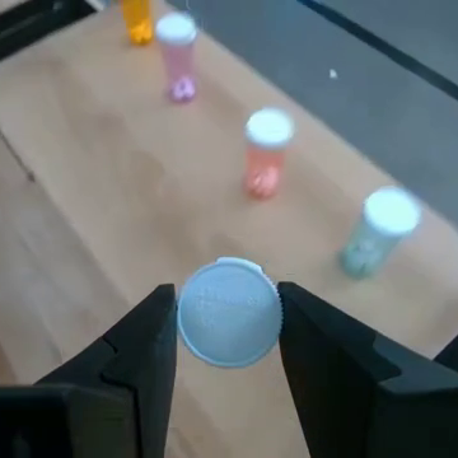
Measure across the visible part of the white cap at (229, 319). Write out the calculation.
Physical span ≈ 2.6 cm
Edge pixels: (229, 257), (229, 367)
Span in pixels = 367 - 257 = 110 px
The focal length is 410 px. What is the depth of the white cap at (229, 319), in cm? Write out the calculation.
Depth = focal length × physical span / span in pixels = 410 × 2.6 / 110 = 9.7 cm
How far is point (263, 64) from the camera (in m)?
1.749
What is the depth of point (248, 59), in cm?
176.2
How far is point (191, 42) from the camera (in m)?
0.285
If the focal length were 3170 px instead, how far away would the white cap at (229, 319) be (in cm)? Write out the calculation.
Depth = focal length × physical span / span in pixels = 3170 × 2.6 / 110 = 74.9 cm
